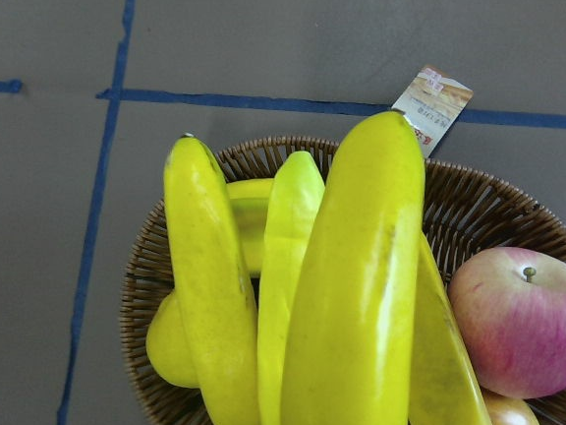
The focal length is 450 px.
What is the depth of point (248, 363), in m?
0.217
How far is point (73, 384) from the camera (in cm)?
38.1
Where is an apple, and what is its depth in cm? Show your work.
Location: (528, 321)
Endpoints: (506, 248), (557, 391)
Apparent size = √((557 − 506)² + (391 − 248)²) = 152 px
Real size ≈ 8.3 cm
Distance = focal length × real size ÷ apparent size = 450 × 8.3 ÷ 152 = 24.6 cm
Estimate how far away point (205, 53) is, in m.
0.402
